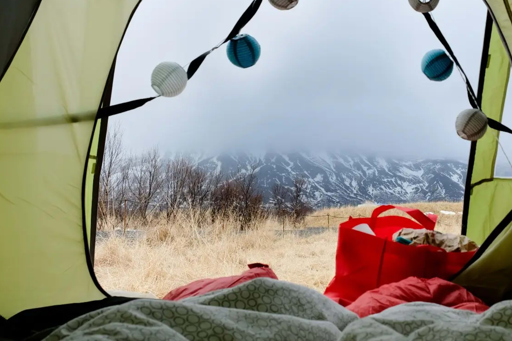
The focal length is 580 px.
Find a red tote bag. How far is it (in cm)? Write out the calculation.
Position in the image: (387, 255)
Edge pixels: (336, 265), (473, 251)
Size in pixels = √((473 - 336)² + (265 - 251)²) = 138 px
Physical size ≈ 37.5 cm
Depth = focal length × physical size / size in pixels = 580 × 37.5 / 138 = 157.6 cm
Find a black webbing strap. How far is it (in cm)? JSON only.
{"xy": [428, 15], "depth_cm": 185.4}
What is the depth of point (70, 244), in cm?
145.4
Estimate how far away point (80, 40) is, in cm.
143.7
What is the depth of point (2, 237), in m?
1.29
